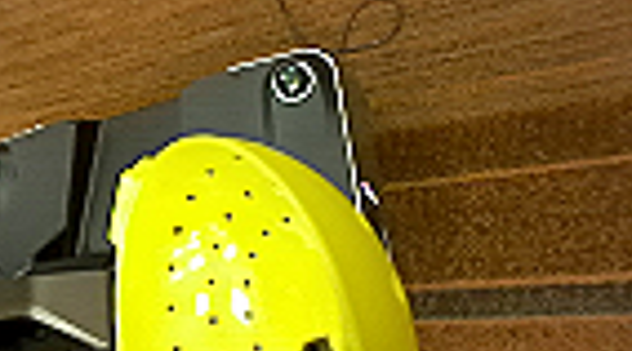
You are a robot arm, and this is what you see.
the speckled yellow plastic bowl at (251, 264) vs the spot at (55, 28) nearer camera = speckled yellow plastic bowl at (251, 264)
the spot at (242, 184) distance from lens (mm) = 182
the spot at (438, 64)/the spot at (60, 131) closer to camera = spot at (60, 131)
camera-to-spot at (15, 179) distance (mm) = 619
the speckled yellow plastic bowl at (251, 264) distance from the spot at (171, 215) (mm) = 47
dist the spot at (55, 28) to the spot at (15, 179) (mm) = 612
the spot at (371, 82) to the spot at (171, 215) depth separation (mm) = 579
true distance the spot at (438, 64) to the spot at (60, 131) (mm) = 657
